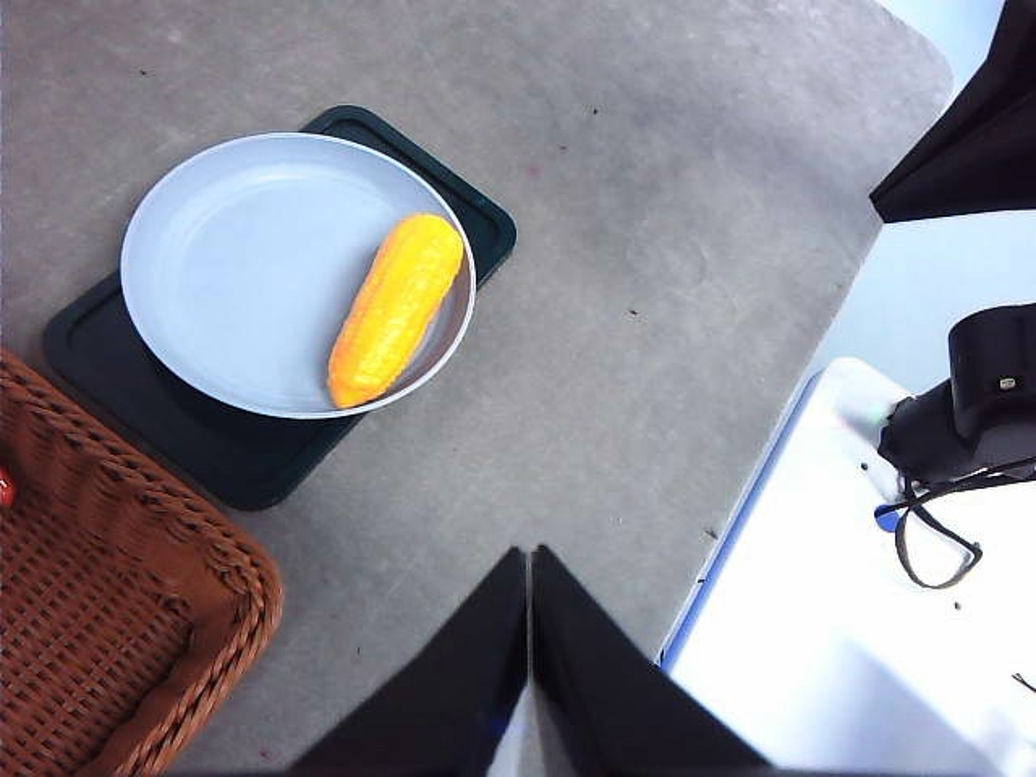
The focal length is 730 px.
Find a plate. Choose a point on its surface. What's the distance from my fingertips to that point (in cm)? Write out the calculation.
Where the fingertips would meet: at (536, 566), depth ≈ 12.3 cm
Plate: at (250, 246), depth ≈ 47.1 cm
Ahead = object depth - fingertip depth = 47.1 - 12.3 = 34.8 cm
Right of the fingertips ≈ -18.0 cm
Down from the fingertips ≈ -12.1 cm
Distance = √(ahead² + right² + down²) = √(34.8² + (-18.0)² + (-12.1)²) = 41.0 cm
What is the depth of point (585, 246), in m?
0.548
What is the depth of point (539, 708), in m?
0.112
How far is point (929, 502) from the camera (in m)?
0.522
